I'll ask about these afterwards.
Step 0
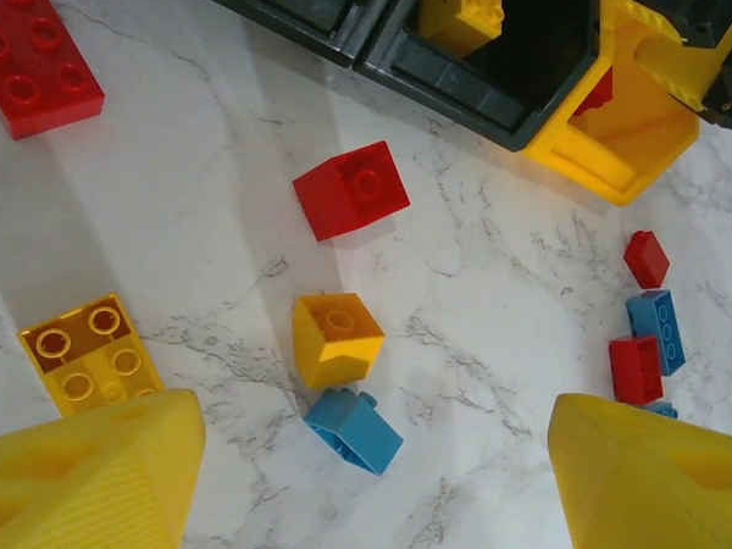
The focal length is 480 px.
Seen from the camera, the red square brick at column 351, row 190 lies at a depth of 204 millimeters.
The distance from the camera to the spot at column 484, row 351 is 296 millimeters.
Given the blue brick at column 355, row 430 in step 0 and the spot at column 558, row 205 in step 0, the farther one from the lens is the spot at column 558, row 205 in step 0.
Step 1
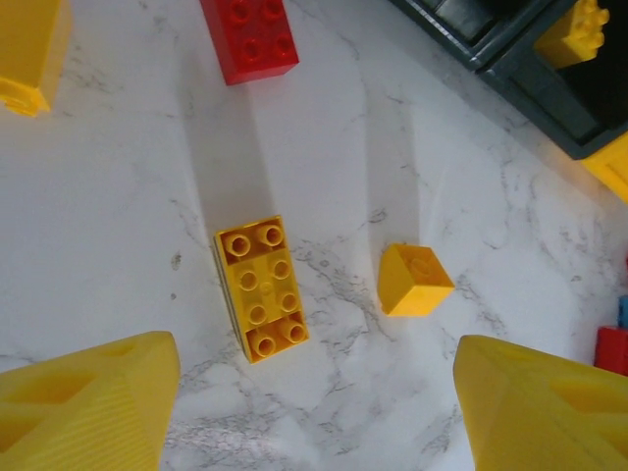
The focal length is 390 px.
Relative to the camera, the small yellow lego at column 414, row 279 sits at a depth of 208 millimeters.
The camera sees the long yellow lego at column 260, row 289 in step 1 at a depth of 175 millimeters.
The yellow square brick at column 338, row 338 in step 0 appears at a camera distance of 205 millimeters.
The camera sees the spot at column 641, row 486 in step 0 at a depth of 63 millimeters.
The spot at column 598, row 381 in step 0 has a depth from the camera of 359 millimeters.
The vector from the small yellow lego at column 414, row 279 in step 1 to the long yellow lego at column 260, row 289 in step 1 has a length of 85 millimeters.
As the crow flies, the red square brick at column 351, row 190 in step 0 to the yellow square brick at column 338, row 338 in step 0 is 63 millimeters.
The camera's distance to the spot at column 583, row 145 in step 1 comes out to 265 millimeters.
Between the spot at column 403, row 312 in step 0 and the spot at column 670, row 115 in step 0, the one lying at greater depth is the spot at column 670, row 115 in step 0.
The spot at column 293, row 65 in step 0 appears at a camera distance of 240 millimeters.
